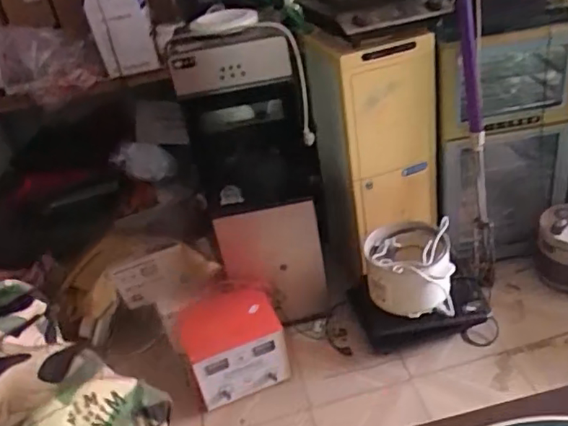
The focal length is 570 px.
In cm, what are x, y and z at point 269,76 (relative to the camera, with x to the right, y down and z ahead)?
(-3.0, -29.1, 121.2)

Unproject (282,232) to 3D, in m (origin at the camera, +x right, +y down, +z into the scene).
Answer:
(-0.003, 0.052, 1.467)

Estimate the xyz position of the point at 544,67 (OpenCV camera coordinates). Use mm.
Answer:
(705, -394, 1490)

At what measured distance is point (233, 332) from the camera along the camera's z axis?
57.38 inches

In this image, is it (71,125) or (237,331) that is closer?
(237,331)

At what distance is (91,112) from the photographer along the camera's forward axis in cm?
171.2

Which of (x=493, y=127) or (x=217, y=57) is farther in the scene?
(x=493, y=127)

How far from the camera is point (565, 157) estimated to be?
1.546 m

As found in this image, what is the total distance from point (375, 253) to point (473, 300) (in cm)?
29.7

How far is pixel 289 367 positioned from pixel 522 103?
93.4 centimetres

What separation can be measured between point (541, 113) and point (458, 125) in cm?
21.9

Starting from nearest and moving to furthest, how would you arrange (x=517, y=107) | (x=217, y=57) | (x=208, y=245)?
(x=217, y=57)
(x=517, y=107)
(x=208, y=245)

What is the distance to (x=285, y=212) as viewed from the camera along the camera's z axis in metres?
1.412

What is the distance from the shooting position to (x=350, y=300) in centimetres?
159.9

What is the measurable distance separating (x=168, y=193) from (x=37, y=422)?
1.517m

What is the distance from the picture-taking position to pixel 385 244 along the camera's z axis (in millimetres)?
1518

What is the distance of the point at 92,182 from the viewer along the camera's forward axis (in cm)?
184.7

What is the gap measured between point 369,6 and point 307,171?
2.379ft

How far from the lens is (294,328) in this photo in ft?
5.416

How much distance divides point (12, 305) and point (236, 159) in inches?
59.68

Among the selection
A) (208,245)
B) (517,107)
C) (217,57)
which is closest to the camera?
(217,57)

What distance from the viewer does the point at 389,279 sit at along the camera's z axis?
56.44 inches

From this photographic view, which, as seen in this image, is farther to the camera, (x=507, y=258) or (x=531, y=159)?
(x=507, y=258)
